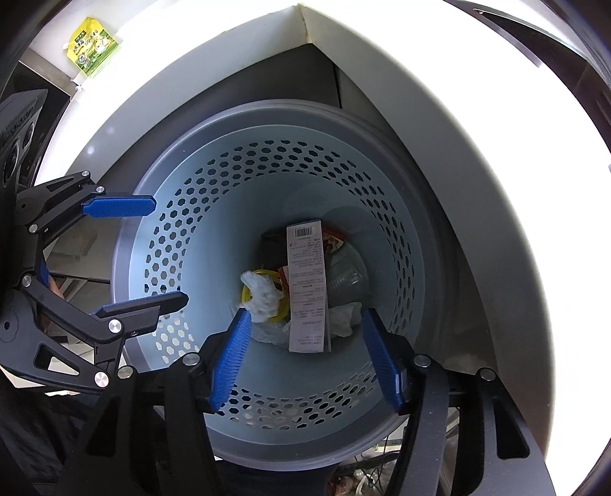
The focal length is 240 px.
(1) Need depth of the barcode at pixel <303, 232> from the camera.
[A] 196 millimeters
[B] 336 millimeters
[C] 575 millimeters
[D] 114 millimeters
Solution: [B]
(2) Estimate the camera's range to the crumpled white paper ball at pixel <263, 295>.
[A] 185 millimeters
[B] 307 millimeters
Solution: [B]
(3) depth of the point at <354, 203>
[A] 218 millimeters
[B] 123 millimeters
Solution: [A]
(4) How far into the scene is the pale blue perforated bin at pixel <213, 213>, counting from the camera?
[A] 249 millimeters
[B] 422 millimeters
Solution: [A]
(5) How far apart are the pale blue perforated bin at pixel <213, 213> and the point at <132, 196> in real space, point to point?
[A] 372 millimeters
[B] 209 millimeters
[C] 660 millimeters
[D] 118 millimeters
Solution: [D]
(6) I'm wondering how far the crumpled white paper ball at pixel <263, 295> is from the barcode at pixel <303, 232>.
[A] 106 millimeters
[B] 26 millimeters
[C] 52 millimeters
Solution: [A]
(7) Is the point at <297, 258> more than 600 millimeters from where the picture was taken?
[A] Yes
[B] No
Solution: [B]
